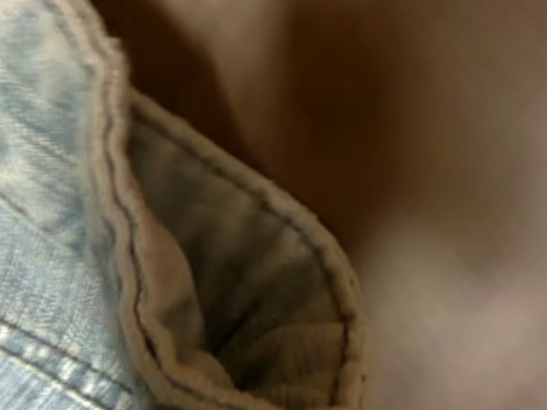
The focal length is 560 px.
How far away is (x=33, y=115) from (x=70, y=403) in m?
0.060

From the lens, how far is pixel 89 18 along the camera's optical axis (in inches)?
3.17

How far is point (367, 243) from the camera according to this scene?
91 millimetres

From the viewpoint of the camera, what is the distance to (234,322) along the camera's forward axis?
99mm

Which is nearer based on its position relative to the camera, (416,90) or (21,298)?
(416,90)

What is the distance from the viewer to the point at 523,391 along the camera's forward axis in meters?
0.099

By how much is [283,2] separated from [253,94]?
14mm

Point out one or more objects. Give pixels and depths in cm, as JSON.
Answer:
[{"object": "table", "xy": [540, 135], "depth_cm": 8.1}]

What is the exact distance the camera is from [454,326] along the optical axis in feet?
0.311

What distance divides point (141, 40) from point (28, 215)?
3.9cm

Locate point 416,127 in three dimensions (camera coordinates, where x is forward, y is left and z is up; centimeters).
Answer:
(8.3, -2.0, 1.1)

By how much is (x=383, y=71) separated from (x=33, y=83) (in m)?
0.054

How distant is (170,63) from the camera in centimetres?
8.3

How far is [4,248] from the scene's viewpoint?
101mm

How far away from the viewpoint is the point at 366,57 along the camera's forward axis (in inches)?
3.15

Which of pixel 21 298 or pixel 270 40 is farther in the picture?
pixel 21 298

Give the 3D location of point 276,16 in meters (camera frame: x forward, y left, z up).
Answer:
(0.079, 0.000, 0.027)
